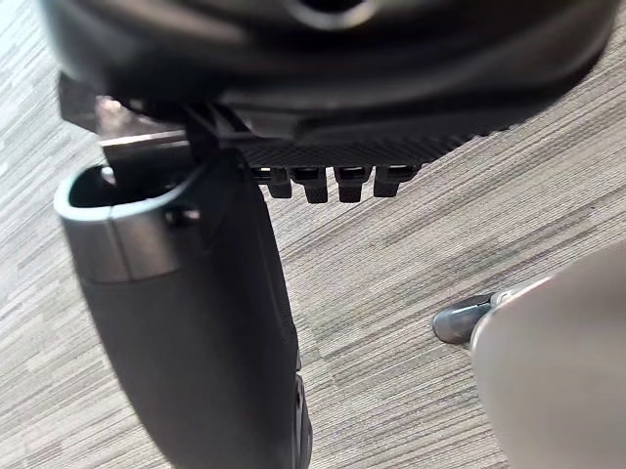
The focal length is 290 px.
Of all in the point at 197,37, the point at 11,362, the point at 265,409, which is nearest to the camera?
the point at 197,37

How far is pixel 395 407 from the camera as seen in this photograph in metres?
0.58

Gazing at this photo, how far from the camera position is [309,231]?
26.24 inches

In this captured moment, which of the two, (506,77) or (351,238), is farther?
(351,238)

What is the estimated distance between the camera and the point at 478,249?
554 millimetres

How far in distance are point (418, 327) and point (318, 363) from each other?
22.1cm

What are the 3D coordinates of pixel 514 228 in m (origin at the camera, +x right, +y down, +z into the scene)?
(0.355, -0.015, 0.540)

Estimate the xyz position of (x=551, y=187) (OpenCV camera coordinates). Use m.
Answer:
(0.413, -0.088, 0.530)

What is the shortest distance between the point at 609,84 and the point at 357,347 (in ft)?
2.21

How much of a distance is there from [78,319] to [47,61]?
0.98 metres

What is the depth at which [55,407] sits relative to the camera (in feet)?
2.67

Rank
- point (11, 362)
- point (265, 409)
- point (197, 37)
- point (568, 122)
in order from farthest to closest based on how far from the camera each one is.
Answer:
point (11, 362) > point (568, 122) > point (265, 409) > point (197, 37)

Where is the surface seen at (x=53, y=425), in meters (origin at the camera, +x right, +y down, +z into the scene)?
(-0.751, 0.533, 0.808)

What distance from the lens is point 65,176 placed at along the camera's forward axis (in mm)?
940

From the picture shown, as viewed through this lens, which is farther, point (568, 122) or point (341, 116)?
point (568, 122)

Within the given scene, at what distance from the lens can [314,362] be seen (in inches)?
24.74

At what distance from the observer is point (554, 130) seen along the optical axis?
538 millimetres

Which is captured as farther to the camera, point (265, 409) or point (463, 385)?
point (463, 385)

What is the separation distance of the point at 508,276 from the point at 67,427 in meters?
1.15

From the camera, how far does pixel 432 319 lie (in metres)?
0.56

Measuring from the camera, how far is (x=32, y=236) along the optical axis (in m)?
0.94

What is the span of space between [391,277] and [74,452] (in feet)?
3.17

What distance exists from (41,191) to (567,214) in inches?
56.25
